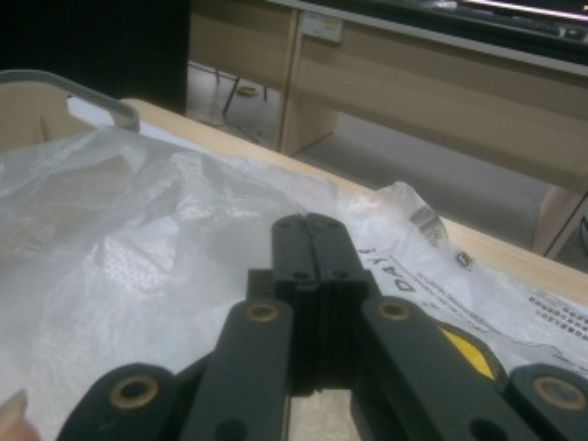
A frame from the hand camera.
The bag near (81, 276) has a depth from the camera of 30.6 centimetres.
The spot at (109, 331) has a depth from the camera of 27.0 centimetres.
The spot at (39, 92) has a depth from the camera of 43.2 centimetres.
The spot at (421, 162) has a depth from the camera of 228.2 centimetres.
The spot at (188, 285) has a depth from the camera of 30.8 centimetres.
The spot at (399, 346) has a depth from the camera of 6.2 centimetres.
